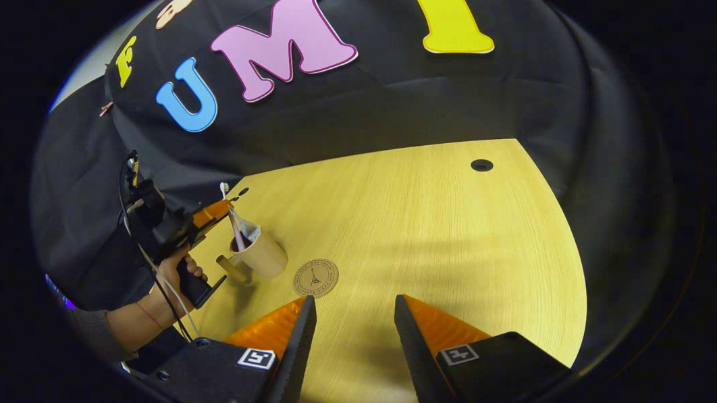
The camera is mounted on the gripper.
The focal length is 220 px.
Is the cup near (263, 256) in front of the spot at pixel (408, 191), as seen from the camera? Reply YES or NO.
YES.
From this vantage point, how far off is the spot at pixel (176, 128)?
~63.2 cm.
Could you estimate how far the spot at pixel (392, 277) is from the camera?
~29.8 cm.
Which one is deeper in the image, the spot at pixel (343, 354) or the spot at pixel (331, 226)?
The spot at pixel (331, 226).
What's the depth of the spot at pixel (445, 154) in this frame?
~51.3 cm.
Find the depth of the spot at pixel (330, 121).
~59.0 cm.
